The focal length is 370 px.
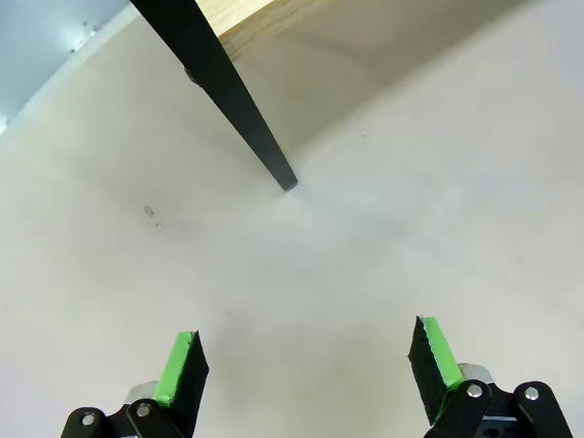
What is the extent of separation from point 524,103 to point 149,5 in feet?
0.870

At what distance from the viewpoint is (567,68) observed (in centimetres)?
23.0

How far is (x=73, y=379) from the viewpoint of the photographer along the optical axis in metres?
0.247

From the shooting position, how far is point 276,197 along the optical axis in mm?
245

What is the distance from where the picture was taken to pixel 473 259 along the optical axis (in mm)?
224

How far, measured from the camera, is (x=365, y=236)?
0.235 metres

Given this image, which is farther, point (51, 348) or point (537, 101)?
point (51, 348)

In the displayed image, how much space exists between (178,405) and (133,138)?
0.228 m

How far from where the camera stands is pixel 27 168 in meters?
0.278

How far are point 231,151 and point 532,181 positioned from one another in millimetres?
214

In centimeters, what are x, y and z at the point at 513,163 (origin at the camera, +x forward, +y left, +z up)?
(22.8, -15.5, 3.9)

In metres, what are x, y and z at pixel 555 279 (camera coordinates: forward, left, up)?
(0.214, -0.185, -0.041)

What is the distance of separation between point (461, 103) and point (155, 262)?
0.244 m

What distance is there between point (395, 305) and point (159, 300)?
0.159 meters

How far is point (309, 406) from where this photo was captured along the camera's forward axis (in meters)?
0.224

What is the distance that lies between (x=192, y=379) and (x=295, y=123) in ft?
0.614

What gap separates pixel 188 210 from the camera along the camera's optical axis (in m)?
0.252

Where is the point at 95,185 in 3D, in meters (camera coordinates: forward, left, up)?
(0.265, 0.154, 0.027)

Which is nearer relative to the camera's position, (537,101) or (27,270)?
(537,101)

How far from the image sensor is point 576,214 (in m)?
0.217

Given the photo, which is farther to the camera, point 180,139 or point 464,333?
point 180,139
